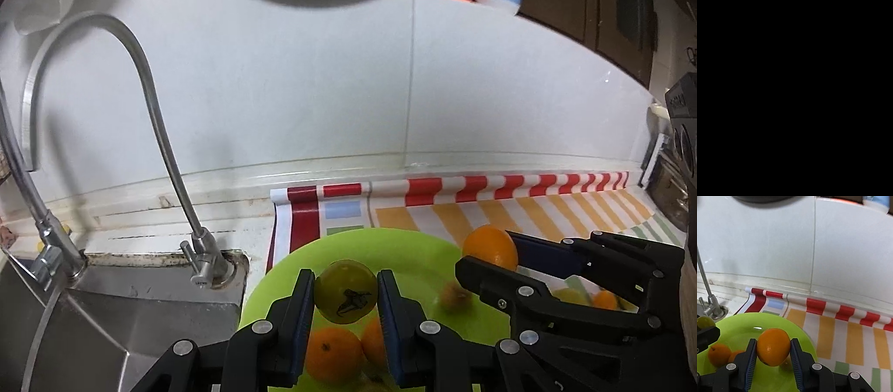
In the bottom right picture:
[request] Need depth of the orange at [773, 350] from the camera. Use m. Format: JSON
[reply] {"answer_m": 0.098}
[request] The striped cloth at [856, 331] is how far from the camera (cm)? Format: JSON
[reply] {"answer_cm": 25.9}
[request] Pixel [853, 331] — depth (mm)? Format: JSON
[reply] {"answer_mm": 257}
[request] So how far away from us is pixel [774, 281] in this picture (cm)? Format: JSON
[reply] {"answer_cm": 31.1}
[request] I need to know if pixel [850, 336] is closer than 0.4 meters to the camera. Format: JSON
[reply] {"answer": true}
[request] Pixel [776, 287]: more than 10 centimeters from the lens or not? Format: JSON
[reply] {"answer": true}
